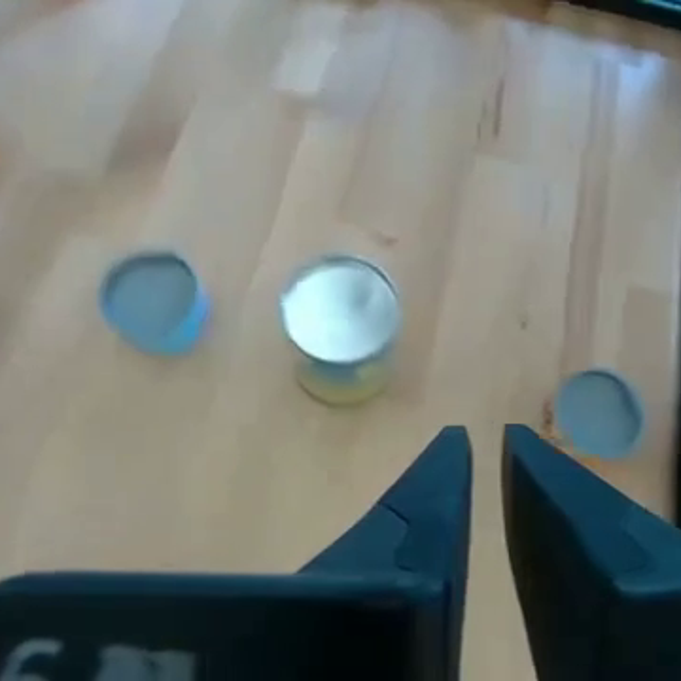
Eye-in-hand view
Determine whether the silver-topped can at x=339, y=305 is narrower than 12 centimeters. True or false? True
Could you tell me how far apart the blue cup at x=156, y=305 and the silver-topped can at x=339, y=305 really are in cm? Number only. 14.7
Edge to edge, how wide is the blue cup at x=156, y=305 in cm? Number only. 6.9
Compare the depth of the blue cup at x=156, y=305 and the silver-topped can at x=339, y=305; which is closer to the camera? silver-topped can
